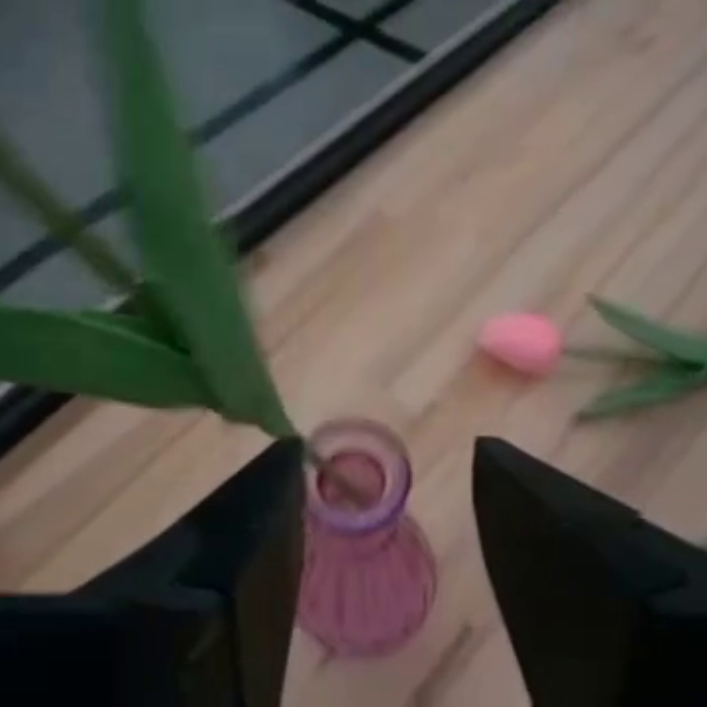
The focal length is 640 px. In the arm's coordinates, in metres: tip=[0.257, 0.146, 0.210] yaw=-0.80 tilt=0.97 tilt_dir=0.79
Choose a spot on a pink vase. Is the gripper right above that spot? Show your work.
Pink vase: pixel (385, 615)
Where the gripper would land: (375, 680)
Error right in the picture ≈ 0.005 m
Error up in the picture ≈ 0.024 m
Picture right, in the arm's axes = (cos(yaw), sin(yaw)) = (cos(-0.80), sin(-0.80)) = (0.697, -0.717)
Picture up, in the arm's axes = (-sin(yaw), cos(yaw)) = (0.717, 0.697)
Move = error right × picture right + error up × picture up = 0.005 × (0.697, -0.717) + 0.024 × (0.717, 0.697) = (0.021, 0.013) m
New position = tip + move = (0.257, 0.146) + (0.021, 0.013) = (0.278, 0.159) m
Distance to move = √(0.021² + 0.013²) = 0.025 m
Lined up (within 0.02 m)? 0.025 ≥ 0.02, so no
